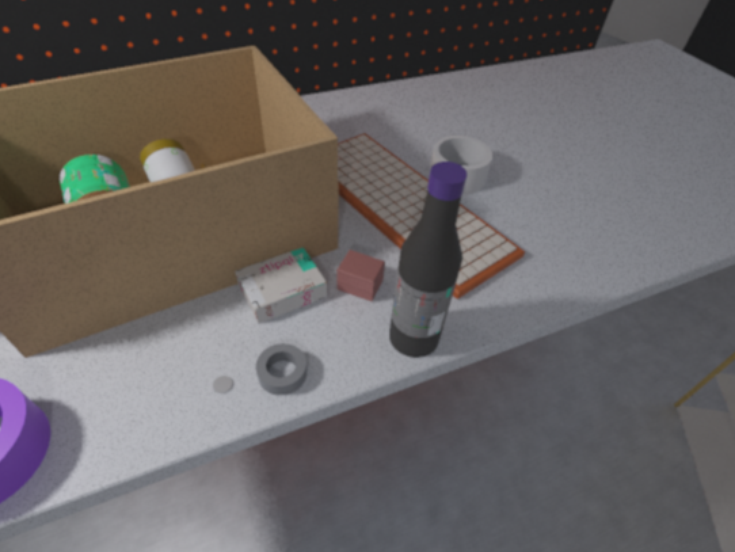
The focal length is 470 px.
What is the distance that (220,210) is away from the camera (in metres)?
0.504

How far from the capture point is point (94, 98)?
603mm

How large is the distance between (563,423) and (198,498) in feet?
3.293

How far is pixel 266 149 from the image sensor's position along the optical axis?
0.773 metres

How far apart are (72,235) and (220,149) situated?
0.342 m

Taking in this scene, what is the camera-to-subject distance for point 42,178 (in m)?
0.637

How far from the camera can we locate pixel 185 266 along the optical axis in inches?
20.90

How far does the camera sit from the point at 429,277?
42.9 centimetres

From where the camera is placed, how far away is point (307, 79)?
43.63 inches

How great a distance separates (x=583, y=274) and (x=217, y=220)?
475mm

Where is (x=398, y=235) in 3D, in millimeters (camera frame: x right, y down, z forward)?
(42, -56, 646)

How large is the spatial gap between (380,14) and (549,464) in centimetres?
120.5

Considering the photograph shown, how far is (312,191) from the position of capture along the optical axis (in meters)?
0.550

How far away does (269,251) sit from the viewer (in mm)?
581

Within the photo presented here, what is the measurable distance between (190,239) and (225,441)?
216 mm

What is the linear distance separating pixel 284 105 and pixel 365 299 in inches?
10.91

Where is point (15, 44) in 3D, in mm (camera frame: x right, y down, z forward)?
(-627, -413, 844)

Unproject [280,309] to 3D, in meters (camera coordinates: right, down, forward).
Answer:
(-0.104, 0.040, 0.554)
